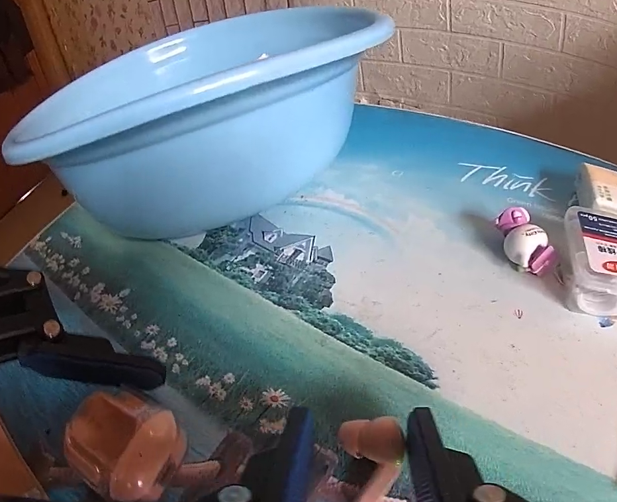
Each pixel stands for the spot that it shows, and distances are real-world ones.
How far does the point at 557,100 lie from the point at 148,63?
0.61 meters

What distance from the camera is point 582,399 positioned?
0.12m

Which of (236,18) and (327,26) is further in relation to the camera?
(236,18)

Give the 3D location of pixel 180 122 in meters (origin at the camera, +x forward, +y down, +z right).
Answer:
(0.154, -0.053, -0.052)

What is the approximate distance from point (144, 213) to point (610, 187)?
0.25 meters

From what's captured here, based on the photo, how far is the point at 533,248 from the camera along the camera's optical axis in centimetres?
16.3

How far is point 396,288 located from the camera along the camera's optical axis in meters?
0.18

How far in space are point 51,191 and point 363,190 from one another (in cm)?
208.2

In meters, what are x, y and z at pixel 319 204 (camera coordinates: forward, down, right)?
(0.235, -0.027, 0.006)

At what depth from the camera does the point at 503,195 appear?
8.64 inches

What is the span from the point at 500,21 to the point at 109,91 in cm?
58.8

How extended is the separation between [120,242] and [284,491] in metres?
0.22

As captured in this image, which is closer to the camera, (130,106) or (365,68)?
(130,106)

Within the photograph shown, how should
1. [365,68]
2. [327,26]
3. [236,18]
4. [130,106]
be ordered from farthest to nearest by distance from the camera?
[365,68] → [236,18] → [327,26] → [130,106]

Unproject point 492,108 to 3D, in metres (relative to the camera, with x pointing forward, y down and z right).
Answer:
(0.658, -0.273, 0.324)

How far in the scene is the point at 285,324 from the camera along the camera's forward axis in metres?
0.17

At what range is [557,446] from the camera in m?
0.11

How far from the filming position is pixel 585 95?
0.52 metres

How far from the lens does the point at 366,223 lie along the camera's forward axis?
21.5 centimetres

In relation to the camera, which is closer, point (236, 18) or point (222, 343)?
point (222, 343)

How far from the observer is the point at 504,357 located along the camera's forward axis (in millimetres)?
140

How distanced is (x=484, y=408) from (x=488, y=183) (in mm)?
151

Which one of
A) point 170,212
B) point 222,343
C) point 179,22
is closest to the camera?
point 222,343
